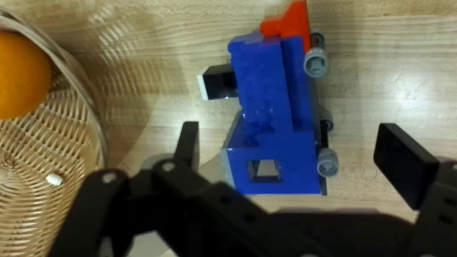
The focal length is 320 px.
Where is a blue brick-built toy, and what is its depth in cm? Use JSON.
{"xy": [280, 159], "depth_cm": 17.4}
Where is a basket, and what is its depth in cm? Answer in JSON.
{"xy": [5, 206], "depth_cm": 28.1}
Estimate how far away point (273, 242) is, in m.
0.072
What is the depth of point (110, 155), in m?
0.260
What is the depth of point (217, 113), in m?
0.230
